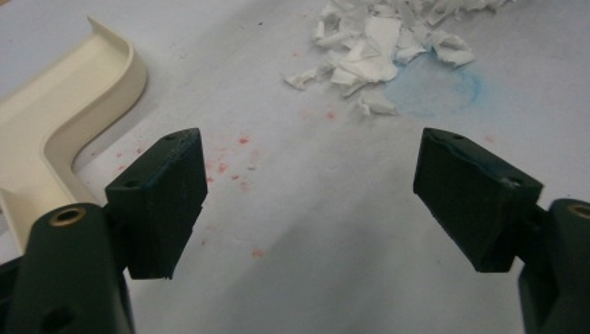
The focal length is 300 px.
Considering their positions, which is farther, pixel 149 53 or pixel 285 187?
pixel 149 53

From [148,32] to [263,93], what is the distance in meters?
0.123

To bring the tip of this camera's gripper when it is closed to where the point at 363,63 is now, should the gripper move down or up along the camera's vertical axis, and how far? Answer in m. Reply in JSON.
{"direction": "up", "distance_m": 0.049}

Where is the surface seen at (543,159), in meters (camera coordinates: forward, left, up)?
(0.121, -0.100, 0.003)

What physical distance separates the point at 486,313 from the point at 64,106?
248mm

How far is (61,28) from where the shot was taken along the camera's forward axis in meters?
0.252

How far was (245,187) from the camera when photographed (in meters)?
0.139

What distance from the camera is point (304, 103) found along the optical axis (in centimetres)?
15.9

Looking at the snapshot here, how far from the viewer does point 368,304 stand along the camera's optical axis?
0.106 meters

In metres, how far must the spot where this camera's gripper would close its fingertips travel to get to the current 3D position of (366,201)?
0.036

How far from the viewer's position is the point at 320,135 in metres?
0.146

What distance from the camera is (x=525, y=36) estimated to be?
15.5cm

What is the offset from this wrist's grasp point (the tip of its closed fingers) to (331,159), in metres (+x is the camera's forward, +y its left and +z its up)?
(0.031, -0.012, -0.001)

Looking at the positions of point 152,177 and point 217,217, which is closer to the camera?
point 152,177

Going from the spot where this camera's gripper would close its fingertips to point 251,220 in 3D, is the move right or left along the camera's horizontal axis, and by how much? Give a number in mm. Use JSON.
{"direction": "left", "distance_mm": 24}

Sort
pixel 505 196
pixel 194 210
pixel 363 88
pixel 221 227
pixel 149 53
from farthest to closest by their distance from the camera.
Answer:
pixel 149 53 → pixel 363 88 → pixel 221 227 → pixel 194 210 → pixel 505 196

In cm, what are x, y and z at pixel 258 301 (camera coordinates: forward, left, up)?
(11.3, 1.4, -5.0)

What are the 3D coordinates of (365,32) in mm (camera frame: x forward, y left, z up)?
(164, -38, 73)

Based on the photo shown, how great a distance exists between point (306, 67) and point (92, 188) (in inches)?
5.18

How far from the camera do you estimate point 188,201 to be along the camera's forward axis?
0.310 feet

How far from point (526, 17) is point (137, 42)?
247 mm

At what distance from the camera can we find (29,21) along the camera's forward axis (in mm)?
269

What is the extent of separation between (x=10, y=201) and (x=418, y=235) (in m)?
0.181

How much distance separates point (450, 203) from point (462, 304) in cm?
4.0

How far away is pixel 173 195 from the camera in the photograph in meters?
0.084

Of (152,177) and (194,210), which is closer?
(152,177)

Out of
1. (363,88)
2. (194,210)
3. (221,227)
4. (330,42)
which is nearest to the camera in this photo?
(194,210)
